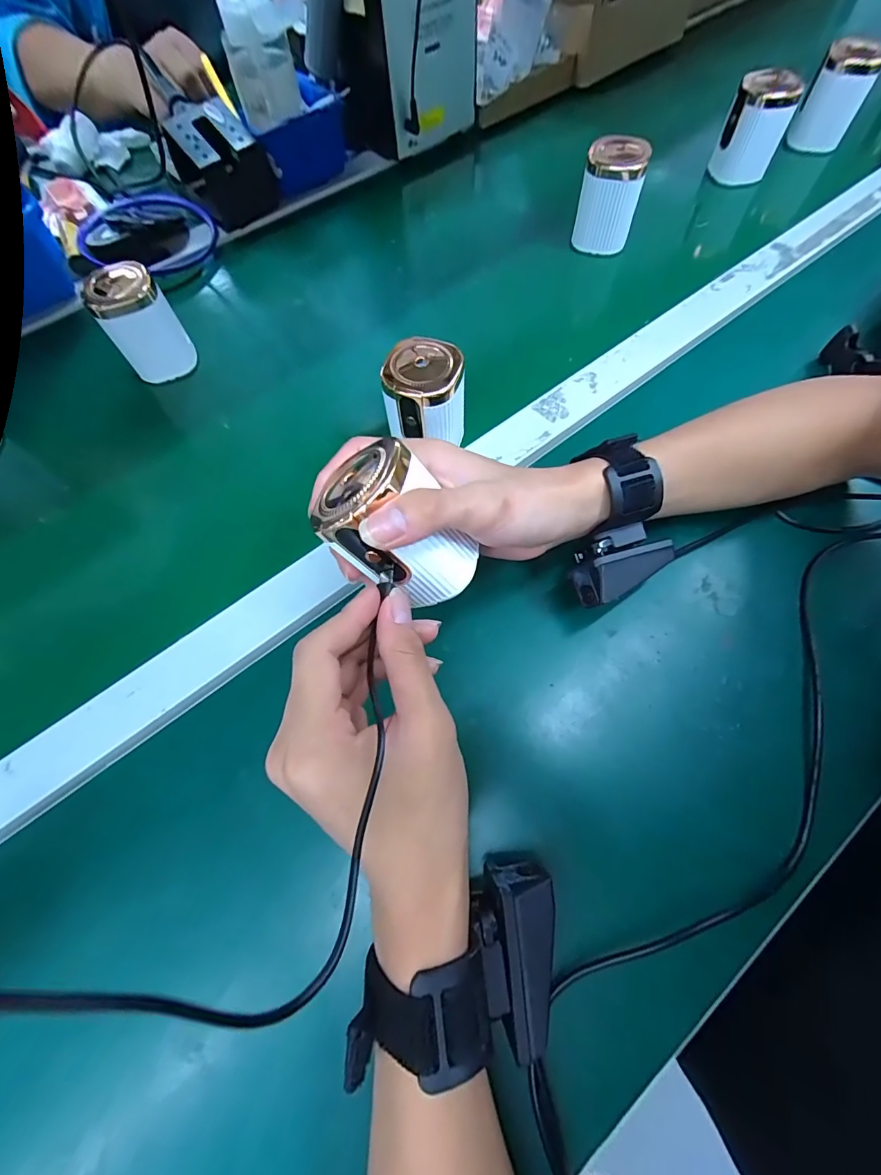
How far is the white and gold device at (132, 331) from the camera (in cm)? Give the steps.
Endpoints: (102, 267), (179, 379)
Real size ≈ 11.8 cm
Size in pixels = sqrt((179 - 102)^2 + (379 - 267)^2) = 136 px
Focal length ≈ 440 px
Distance from the camera = focal length * real size / size in pixels = 440 * 11.8 / 136 = 38.2 cm
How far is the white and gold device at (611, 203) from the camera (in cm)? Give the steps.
Endpoints: (625, 135), (592, 256)
Real size ≈ 12.0 cm
Size in pixels = sqrt((625 - 592)^2 + (256 - 135)^2) = 125 px
Distance from the camera = focal length * real size / size in pixels = 440 * 12.0 / 125 = 42.2 cm
